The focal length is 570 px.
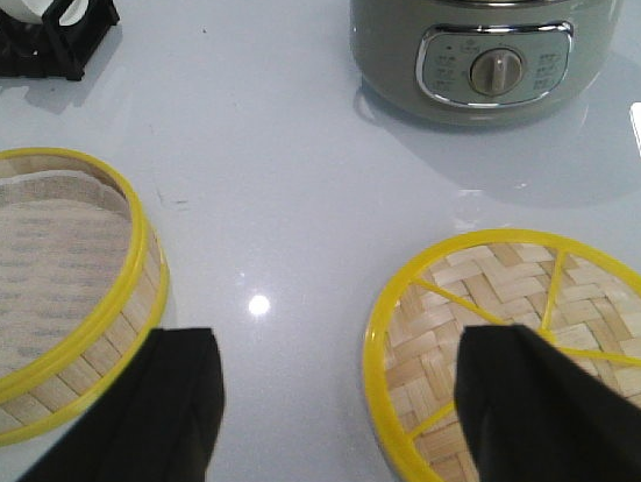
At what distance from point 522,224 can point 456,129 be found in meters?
0.120

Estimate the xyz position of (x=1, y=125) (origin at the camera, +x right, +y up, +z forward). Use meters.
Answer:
(-0.325, 0.118, 0.587)

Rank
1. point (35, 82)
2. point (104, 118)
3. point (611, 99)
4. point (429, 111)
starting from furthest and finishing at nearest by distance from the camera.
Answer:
point (35, 82) → point (104, 118) → point (611, 99) → point (429, 111)

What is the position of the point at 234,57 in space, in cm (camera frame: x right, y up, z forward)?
(-9.6, 20.3, 63.0)

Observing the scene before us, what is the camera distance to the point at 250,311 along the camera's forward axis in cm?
43.7

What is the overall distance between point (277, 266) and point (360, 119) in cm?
18.4

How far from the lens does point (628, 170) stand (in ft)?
1.618

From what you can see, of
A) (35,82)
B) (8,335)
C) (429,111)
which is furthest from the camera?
(35,82)

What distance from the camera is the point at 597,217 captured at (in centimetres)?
46.8

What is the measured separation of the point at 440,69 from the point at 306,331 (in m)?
0.235

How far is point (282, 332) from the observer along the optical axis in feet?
1.391

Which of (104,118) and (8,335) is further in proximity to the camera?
(104,118)

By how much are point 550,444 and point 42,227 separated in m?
0.460

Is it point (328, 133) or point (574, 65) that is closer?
point (574, 65)

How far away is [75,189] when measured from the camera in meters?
0.473

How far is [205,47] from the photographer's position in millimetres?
645

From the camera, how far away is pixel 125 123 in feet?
1.887

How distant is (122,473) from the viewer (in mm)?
71

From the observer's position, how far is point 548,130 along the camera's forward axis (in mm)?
528

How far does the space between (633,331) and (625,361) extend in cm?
2.6

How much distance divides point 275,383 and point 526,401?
332 millimetres

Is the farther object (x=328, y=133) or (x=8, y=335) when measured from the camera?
(x=328, y=133)

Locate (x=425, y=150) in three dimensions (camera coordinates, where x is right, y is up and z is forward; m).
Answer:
(0.097, 0.083, 0.525)
